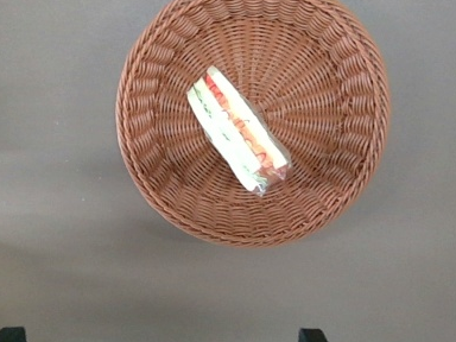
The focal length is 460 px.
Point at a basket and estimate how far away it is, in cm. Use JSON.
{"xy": [293, 50], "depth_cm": 51.9}
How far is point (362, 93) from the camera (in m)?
0.497
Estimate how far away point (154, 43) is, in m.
0.491
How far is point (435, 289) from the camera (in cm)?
59.6
